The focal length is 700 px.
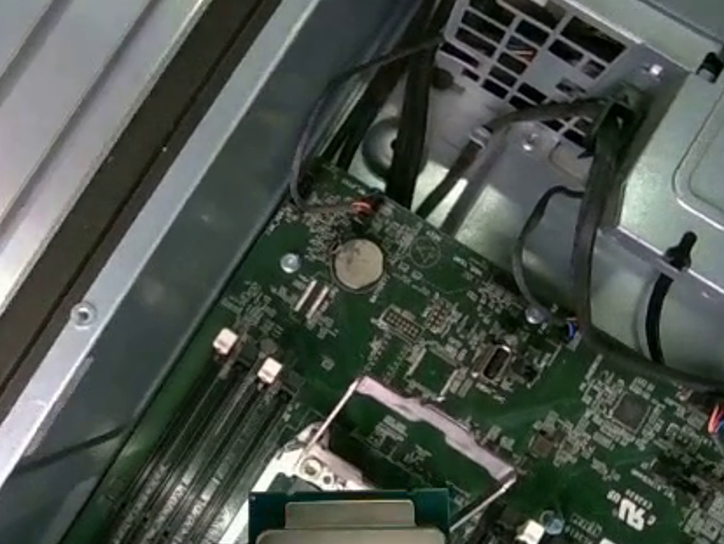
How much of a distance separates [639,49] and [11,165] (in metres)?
0.263

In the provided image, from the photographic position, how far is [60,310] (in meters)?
0.130

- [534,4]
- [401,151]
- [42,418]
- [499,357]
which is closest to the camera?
[42,418]

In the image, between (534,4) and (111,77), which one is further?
(111,77)

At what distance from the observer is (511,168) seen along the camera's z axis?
12.09 inches

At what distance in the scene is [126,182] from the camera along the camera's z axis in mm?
133

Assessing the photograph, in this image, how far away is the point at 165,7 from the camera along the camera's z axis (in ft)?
1.049

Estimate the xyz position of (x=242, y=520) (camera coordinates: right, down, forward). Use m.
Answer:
(-0.047, 0.098, 0.270)

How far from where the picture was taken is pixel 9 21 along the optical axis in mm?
314

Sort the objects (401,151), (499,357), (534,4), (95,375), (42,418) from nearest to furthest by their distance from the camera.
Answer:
(42,418)
(95,375)
(534,4)
(499,357)
(401,151)

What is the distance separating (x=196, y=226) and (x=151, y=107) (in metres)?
0.068

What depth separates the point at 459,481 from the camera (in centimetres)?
27.8

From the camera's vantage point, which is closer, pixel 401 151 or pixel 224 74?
pixel 224 74

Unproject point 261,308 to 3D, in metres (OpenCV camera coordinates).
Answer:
(-0.041, 0.015, 0.281)

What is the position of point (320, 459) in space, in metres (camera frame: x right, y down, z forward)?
(-0.016, 0.072, 0.266)

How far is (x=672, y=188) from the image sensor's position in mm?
209

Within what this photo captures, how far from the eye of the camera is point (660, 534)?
280 millimetres

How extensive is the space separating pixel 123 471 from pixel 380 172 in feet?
0.541

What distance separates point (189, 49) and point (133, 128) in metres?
0.019

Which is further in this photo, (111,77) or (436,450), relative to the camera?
(111,77)

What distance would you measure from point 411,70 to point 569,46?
0.257 ft

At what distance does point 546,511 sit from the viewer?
0.278 m

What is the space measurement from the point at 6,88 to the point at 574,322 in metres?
0.272
